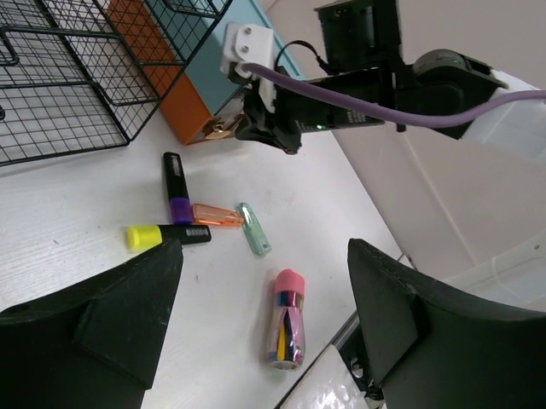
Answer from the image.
- the orange pen cap lateral position vs fingertips (centimetres; use signs: + is right): -8.5
